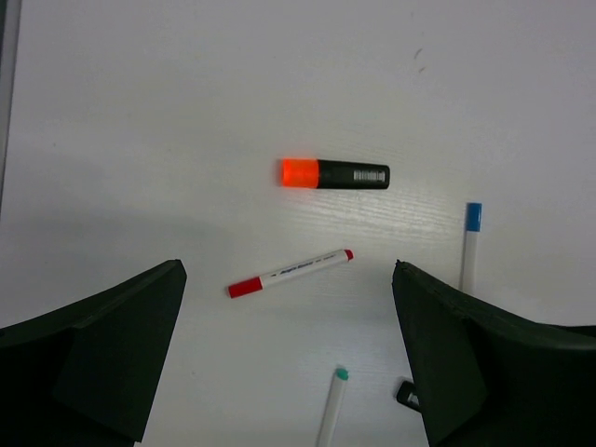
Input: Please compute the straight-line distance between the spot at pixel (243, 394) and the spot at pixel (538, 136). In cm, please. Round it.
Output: approximately 41 cm
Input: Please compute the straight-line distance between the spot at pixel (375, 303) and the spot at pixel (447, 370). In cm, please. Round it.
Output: approximately 28 cm
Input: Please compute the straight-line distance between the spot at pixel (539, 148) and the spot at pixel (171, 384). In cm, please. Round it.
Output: approximately 45 cm
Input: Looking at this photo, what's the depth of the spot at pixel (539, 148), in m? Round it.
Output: approximately 0.40 m
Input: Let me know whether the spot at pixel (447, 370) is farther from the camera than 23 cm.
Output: no
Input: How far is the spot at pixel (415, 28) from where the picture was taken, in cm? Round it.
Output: approximately 36 cm
